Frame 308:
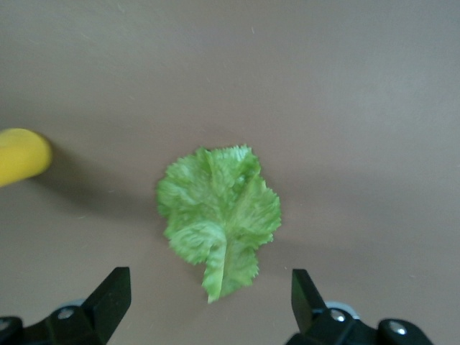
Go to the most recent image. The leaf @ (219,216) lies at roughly 273 mm from the camera.
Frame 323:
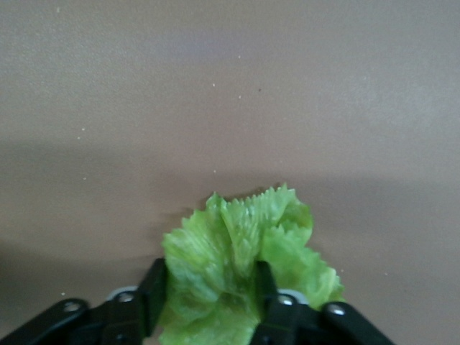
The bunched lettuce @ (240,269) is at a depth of 147 mm.
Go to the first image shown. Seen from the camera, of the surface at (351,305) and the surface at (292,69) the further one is the surface at (351,305).
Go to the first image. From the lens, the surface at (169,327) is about 320 mm away.
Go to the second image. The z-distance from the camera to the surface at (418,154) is 162 mm.
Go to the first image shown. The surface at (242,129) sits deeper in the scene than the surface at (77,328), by 170 mm.
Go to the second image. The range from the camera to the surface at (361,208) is 164 mm.
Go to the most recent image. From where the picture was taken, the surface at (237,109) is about 150 mm away.
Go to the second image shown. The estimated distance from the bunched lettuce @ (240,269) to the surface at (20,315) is 129 mm.
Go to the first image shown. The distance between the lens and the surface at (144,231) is 290 mm.
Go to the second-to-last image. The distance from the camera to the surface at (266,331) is 326 mm.
